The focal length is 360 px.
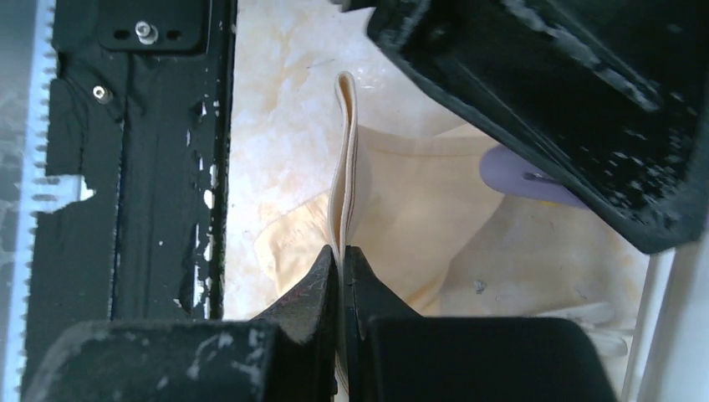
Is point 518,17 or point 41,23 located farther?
point 41,23

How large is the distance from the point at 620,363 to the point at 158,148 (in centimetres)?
32.8

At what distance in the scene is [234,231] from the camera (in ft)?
0.774

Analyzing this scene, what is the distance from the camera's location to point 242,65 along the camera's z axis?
0.245 meters

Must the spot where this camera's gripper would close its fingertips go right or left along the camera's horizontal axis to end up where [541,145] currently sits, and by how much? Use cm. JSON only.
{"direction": "right", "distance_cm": 4.7}

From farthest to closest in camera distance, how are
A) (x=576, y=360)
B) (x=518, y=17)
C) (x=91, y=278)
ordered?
(x=91, y=278), (x=518, y=17), (x=576, y=360)

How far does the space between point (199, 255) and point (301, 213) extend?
73 millimetres

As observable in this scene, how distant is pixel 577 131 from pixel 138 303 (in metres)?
0.254

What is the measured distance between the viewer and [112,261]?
0.228 m

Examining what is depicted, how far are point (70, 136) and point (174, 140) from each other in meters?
0.067

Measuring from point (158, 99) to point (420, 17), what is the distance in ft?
0.734

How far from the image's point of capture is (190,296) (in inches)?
9.11

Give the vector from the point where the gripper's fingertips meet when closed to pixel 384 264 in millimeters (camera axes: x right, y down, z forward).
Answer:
(22, 18, 80)

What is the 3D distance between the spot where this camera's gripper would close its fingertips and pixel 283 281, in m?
0.086

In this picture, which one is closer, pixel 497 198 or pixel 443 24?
pixel 443 24

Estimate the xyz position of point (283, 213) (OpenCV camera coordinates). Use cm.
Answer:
(-4.7, 0.6, 23.6)

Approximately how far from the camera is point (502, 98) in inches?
3.27

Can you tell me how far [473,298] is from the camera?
0.754 feet

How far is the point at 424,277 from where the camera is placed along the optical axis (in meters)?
0.229

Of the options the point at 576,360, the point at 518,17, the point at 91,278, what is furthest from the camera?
the point at 91,278

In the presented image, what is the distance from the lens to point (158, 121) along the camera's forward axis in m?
0.239

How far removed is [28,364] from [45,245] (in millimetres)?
74

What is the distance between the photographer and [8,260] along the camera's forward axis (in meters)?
0.229

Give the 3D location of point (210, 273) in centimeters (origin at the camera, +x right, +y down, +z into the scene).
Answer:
(-9.4, 4.5, 23.3)

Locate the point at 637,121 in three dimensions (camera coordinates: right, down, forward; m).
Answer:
(0.057, -0.016, 0.072)

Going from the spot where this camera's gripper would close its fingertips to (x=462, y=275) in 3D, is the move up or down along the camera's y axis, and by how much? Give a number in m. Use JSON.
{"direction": "down", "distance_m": 0.025}

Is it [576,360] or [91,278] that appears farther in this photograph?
[91,278]
